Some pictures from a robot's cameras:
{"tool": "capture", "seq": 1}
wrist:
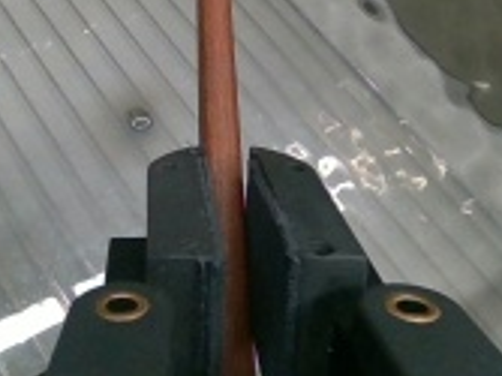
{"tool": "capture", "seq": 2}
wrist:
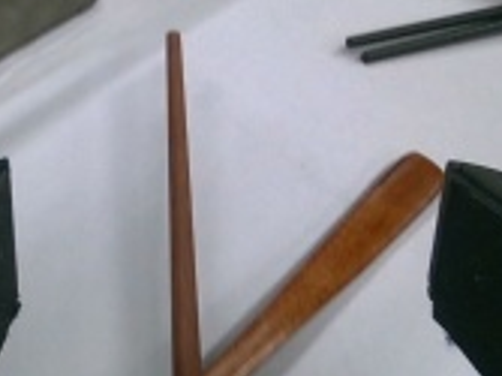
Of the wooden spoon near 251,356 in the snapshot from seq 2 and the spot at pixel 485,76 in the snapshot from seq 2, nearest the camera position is the wooden spoon near 251,356 in the snapshot from seq 2.
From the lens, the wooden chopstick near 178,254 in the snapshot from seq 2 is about 182mm away.
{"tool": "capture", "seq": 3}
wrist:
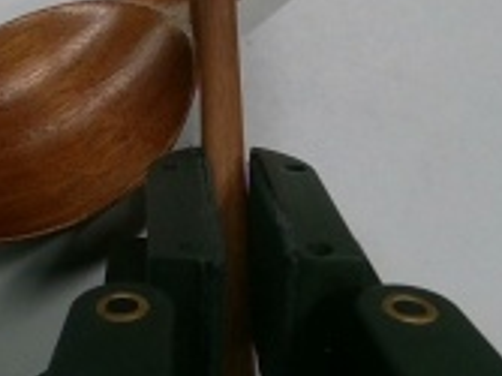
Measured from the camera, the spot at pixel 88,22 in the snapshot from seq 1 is 209mm away.
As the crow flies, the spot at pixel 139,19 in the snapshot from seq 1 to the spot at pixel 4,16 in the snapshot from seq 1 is 44mm.
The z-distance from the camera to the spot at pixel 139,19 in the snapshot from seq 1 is 214mm.
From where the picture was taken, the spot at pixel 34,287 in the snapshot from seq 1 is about 164mm away.
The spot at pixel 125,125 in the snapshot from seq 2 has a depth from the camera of 208mm.
